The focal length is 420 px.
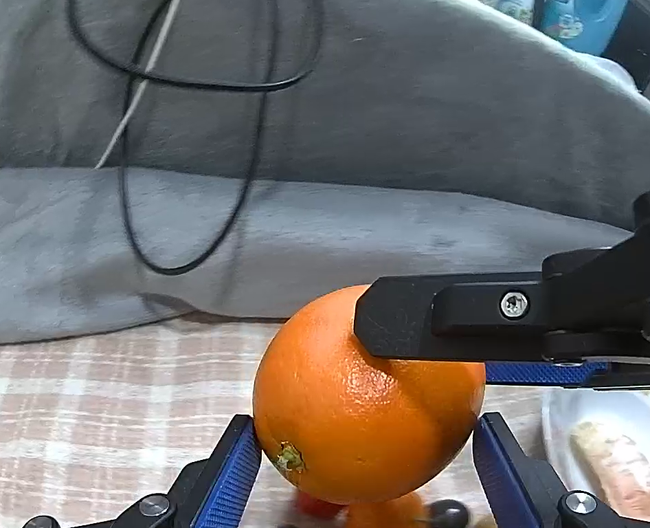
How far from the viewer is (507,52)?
220mm

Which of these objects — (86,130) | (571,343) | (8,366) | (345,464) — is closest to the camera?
(571,343)

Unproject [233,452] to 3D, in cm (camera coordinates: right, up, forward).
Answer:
(-2.4, -4.6, 9.6)

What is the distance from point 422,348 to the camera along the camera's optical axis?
88 mm

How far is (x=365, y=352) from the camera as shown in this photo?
100 millimetres

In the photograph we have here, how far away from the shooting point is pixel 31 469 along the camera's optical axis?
0.483 ft

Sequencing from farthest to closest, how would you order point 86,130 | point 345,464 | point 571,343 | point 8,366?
point 86,130 > point 8,366 > point 345,464 > point 571,343

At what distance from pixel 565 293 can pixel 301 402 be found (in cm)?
6.5

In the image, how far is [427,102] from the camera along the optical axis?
0.785 ft

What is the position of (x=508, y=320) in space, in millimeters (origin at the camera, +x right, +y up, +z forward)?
(33, -10, 70)

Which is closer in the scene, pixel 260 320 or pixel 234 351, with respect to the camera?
pixel 234 351

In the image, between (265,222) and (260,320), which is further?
(260,320)

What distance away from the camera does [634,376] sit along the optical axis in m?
0.091

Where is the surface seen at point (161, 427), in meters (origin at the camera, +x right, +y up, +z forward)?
(-0.082, -0.078, 0.185)

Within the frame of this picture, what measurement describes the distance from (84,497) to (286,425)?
12.8cm

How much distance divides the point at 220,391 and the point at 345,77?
0.182 meters

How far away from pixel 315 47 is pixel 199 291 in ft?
0.461

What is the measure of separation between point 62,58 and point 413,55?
0.195 metres

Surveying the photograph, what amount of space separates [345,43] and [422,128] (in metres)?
0.075

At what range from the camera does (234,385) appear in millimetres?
215

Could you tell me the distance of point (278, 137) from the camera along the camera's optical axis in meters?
0.240

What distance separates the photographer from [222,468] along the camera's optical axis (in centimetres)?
8.9

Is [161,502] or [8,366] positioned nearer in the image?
[161,502]
